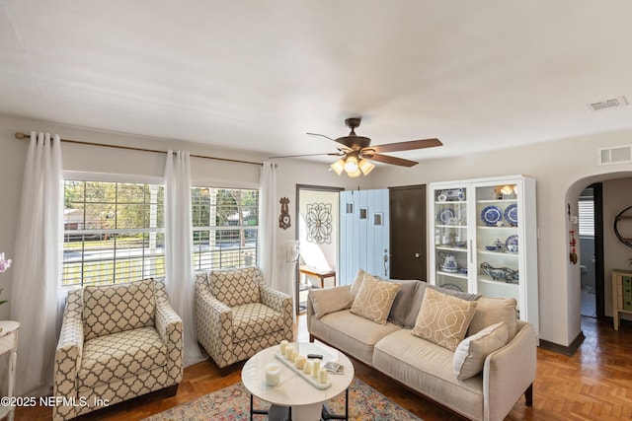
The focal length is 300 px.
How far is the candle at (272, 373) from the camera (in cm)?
195.1
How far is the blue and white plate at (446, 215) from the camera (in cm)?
421.9
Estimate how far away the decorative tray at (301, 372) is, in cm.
203.5
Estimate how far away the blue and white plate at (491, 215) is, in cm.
376.8
